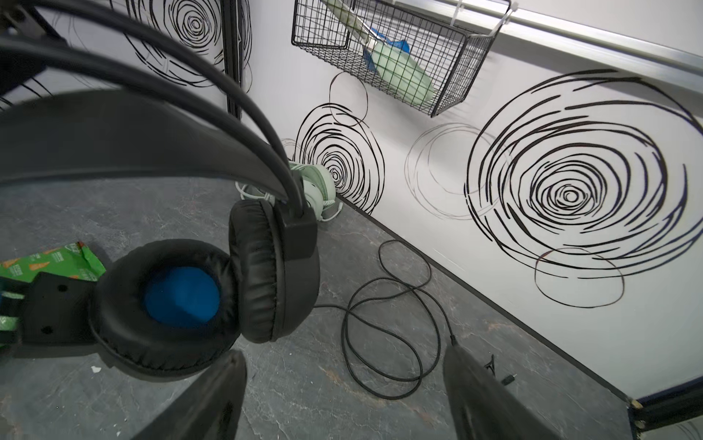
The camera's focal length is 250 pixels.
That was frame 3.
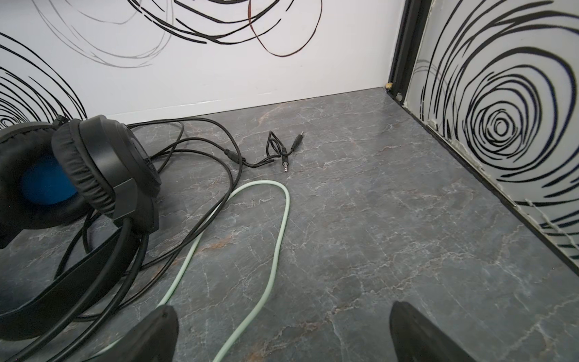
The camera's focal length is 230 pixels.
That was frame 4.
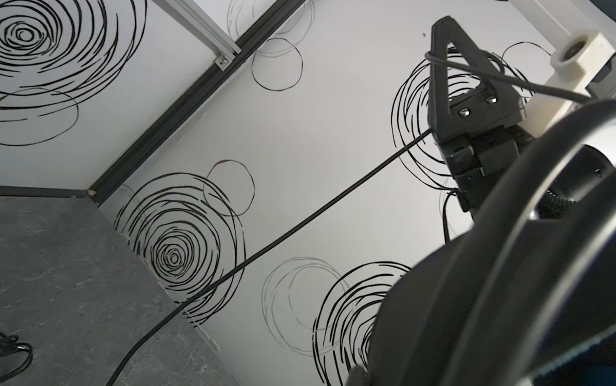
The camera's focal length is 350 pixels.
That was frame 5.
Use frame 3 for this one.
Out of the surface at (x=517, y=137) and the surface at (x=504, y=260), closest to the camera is the surface at (x=517, y=137).
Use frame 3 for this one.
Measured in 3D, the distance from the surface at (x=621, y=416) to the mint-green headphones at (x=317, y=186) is 25.4 in.
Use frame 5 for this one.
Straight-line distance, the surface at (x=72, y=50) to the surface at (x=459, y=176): 24.4 in.
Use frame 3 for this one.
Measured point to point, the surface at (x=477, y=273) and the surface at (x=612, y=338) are 9.0 in apart.
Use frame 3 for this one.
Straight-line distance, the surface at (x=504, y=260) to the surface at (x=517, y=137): 9.1 in.
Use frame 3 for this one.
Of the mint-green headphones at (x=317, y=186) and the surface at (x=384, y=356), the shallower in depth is the surface at (x=384, y=356).
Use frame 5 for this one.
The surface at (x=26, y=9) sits 20.5 in from the camera.
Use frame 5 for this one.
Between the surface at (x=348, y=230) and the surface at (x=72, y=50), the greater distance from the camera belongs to the surface at (x=348, y=230).
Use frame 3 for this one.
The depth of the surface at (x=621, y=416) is 16.0 in.
